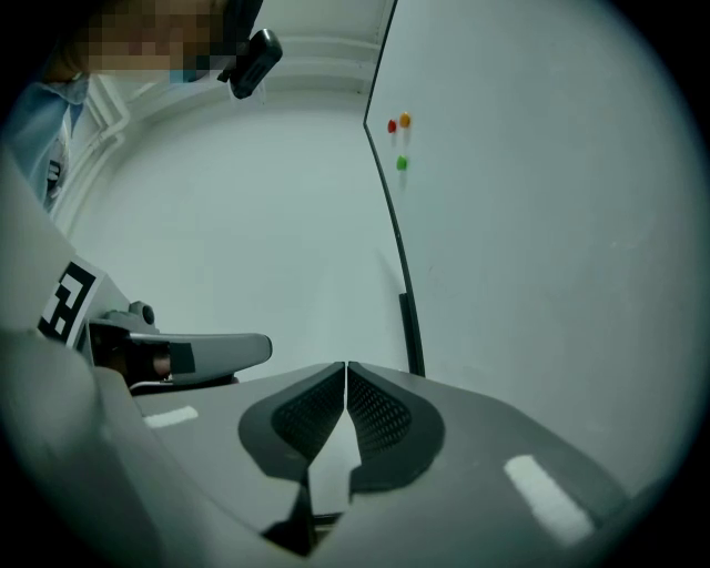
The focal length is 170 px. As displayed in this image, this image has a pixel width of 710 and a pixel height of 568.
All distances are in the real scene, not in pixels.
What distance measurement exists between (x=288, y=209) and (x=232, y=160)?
638 millimetres

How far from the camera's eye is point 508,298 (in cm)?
11.5

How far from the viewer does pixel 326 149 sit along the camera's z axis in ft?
3.037

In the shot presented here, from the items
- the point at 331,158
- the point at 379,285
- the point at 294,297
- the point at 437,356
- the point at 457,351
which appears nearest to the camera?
the point at 457,351

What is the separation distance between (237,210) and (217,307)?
1.573 ft

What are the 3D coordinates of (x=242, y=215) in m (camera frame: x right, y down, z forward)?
(-0.541, -0.320, 0.687)

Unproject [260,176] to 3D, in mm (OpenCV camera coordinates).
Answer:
(-530, -590, 774)

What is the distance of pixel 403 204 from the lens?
28.7cm

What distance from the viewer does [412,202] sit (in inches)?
10.15

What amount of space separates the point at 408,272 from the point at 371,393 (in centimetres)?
24.6

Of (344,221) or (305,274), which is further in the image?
(344,221)

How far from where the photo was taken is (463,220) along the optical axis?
15.9cm

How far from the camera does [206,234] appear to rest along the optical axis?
2.064ft

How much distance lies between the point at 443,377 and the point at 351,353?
44.1 centimetres

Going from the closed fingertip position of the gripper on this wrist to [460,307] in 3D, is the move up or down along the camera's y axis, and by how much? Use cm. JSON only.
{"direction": "up", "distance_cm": 2.3}

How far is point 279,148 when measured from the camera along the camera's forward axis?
0.871m

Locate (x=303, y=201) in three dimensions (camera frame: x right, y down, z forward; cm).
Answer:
(-25.5, -40.1, 76.4)

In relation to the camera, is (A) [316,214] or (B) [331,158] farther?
(B) [331,158]

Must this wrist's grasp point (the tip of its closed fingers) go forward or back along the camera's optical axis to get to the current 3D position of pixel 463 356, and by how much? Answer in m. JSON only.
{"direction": "forward", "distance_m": 0.065}

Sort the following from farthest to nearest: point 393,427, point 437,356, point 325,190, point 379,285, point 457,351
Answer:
1. point 325,190
2. point 379,285
3. point 437,356
4. point 457,351
5. point 393,427

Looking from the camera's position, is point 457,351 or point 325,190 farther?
point 325,190

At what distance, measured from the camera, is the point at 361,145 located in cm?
99.5

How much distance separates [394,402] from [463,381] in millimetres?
169

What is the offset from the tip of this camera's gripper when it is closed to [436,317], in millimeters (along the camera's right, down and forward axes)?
(124, -2, 117)

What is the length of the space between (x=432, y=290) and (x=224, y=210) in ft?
3.171

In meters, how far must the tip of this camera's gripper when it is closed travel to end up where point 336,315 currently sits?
0.538

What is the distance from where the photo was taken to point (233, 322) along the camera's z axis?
553 millimetres
